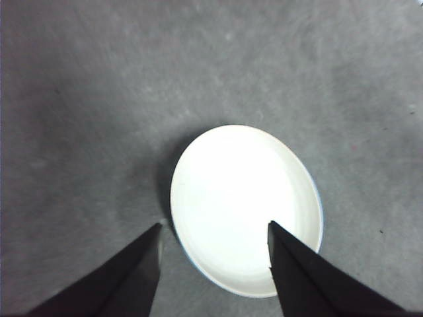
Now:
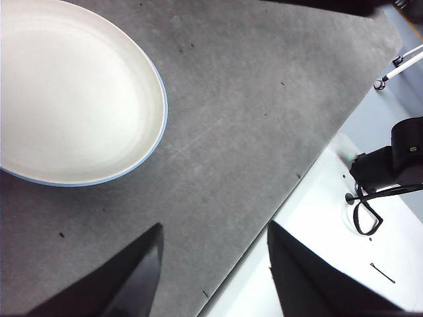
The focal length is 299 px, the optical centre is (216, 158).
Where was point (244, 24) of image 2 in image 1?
[343, 160]
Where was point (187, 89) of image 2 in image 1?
hidden
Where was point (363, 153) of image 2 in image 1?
out of view
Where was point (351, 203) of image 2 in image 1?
out of view
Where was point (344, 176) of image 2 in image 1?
out of view
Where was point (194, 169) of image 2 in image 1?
out of view
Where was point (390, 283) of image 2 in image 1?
out of view
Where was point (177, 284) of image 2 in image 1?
out of view
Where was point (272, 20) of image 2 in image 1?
[375, 152]
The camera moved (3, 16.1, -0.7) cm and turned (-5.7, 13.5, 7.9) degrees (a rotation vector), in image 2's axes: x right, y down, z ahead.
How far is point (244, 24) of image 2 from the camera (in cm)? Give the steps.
Match in image 1: (343, 160)
Lens distortion: small
With the camera's turn undone = (343, 160) rotated by (5.7, -13.5, -7.9) degrees = (264, 119)
Parallax in y = 119 - 24 = 95 px
Pixels from centre = 119 - 158 = -39 px
Depth = (focal length * move down - pixels from centre * move ahead) / parallax = (299 * 16.1 - (-39) * (-0.7)) / 95 = (4813.9 - 27.3) / 95 = 4786.6 / 95 = 50.4 cm
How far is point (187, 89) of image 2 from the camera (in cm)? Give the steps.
Match in image 1: hidden, so can't triangulate
Estimated depth ≈ 40.3 cm
